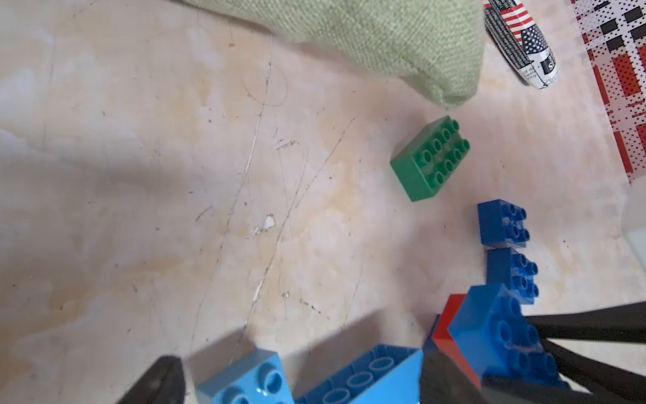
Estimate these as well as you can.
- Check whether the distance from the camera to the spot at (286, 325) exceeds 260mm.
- No.
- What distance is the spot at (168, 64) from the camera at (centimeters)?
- The distance between the lens and the spot at (168, 64) is 17.3cm.
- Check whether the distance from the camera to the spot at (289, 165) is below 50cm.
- Yes.
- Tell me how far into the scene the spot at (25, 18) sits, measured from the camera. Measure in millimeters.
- The distance between the lens and the spot at (25, 18) is 139mm.
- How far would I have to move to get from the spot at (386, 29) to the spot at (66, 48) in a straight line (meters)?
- The real-world distance between the spot at (386, 29) and the spot at (66, 48) is approximately 0.134m.
